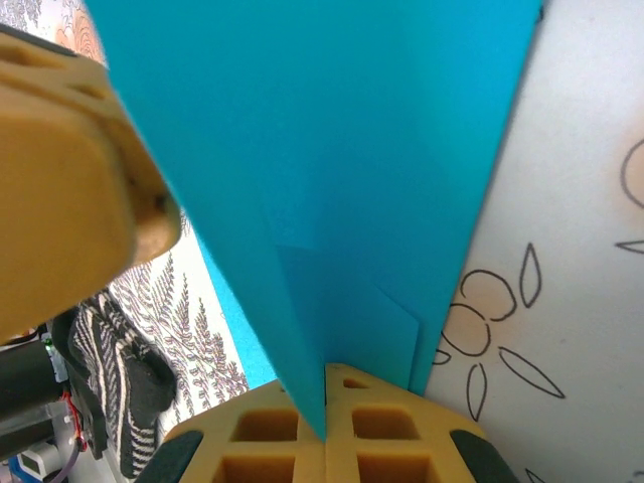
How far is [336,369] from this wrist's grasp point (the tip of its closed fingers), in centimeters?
0.9

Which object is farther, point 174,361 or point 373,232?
point 174,361

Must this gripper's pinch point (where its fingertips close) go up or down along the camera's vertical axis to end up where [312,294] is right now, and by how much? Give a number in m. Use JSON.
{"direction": "up", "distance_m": 0.023}

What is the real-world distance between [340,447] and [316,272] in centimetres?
3.4

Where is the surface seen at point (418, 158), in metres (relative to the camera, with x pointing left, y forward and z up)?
(-0.015, 0.064, 0.013)

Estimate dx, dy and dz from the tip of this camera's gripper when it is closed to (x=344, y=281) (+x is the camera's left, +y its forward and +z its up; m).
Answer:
(-0.004, -0.013, 0.026)

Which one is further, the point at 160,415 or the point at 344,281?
the point at 160,415

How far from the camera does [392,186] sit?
2.66 inches

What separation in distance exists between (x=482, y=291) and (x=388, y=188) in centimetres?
2.3

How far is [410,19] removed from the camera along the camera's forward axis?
0.058m

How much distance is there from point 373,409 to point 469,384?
0.057ft

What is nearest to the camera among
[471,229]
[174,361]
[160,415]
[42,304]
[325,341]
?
[42,304]

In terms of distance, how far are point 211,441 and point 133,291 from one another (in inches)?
6.25

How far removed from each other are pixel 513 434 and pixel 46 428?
0.848 metres

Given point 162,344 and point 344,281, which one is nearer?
point 344,281

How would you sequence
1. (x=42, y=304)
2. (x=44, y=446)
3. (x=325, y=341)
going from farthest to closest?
(x=44, y=446) > (x=325, y=341) > (x=42, y=304)

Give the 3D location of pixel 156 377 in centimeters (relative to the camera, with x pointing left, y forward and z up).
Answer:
(7.5, 17.7, -6.1)

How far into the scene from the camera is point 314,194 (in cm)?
7.4

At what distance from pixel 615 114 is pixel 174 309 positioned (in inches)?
6.17

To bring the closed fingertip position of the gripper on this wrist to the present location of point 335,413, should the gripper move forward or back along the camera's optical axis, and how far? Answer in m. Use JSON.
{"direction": "back", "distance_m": 0.024}

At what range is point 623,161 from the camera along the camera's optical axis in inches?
1.85

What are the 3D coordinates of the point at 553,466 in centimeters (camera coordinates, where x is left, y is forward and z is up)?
(-3.6, 6.1, -3.5)

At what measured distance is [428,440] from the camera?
0.061 metres

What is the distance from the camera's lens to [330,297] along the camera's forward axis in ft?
0.275

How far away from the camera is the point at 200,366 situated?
15.5cm

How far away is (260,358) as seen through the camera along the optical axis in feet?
0.389

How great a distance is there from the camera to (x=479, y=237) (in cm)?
6.2
